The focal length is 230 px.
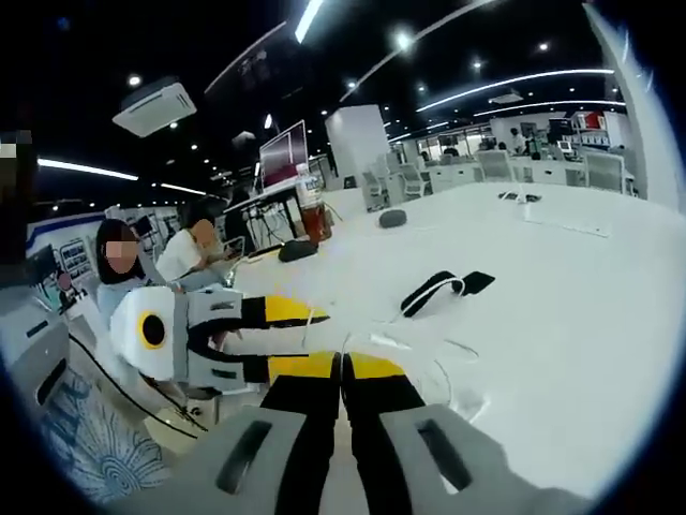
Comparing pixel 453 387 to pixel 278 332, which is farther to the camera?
pixel 278 332

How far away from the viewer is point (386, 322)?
0.225 meters

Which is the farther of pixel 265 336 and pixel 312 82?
pixel 312 82

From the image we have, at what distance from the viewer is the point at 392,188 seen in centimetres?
387.6

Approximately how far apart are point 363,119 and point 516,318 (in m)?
5.209

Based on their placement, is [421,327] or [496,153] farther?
[496,153]

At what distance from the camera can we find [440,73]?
10.034 ft

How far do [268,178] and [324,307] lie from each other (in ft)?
2.900

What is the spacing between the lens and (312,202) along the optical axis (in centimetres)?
57.4

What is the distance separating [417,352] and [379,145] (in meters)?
5.073

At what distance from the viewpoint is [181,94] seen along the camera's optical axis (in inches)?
62.42

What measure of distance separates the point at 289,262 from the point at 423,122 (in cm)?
584.2

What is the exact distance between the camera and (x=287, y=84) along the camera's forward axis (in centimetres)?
67.9

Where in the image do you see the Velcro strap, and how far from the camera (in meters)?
[438,278], 0.225 meters

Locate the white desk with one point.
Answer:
[557,310]

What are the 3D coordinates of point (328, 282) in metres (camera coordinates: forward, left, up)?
(0.355, 0.021, -0.044)

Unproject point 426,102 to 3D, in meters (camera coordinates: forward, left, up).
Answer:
(4.407, -2.115, 3.826)

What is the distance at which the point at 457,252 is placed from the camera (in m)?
0.325

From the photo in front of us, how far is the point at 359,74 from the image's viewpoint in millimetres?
3103
